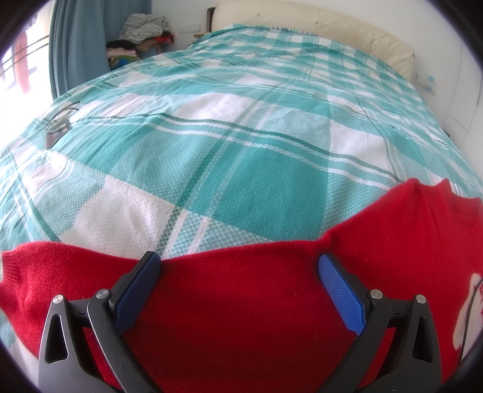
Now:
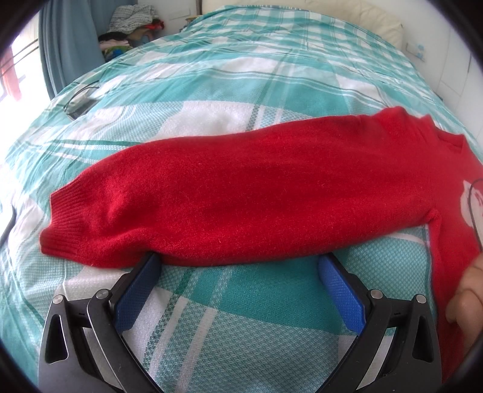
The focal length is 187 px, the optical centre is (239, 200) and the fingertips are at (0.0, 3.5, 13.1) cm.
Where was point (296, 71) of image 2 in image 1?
[271, 119]
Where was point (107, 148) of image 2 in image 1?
[35, 226]
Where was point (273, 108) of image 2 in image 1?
[196, 216]
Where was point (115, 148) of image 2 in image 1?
[39, 231]
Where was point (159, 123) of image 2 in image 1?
[78, 208]
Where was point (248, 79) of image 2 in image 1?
[194, 137]
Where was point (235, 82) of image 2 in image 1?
[175, 143]
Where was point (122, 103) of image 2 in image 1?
[68, 153]
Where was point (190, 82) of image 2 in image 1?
[126, 138]
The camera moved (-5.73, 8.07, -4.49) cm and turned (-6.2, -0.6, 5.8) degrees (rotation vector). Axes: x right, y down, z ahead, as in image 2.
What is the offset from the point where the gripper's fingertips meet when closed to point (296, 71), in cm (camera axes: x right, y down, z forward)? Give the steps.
Match in image 1: (271, 119)
Lens distortion: too large to triangulate
Depth ≈ 21.4 cm
Right of the camera ≈ 8.3 cm
Down from the camera ≈ -18.6 cm
From the fingertips = (right, down, depth) − fingertips = (8.3, -18.6, 21.4) − (0.0, 3.5, 13.1) = (8.3, -22.1, 8.3) cm
Is that point where the fingertips would close? no
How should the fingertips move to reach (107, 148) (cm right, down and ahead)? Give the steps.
Match in image 1: (35, 226)
Lens distortion: too large to triangulate
Depth ≈ 14.5 cm
Right of the camera ≈ -12.9 cm
Down from the camera ≈ -5.1 cm
From the fingertips = (right, down, depth) − fingertips = (-12.9, -5.1, 14.5) − (0.0, 3.5, 13.1) = (-12.9, -8.6, 1.4) cm
Is that point where the fingertips would close? no
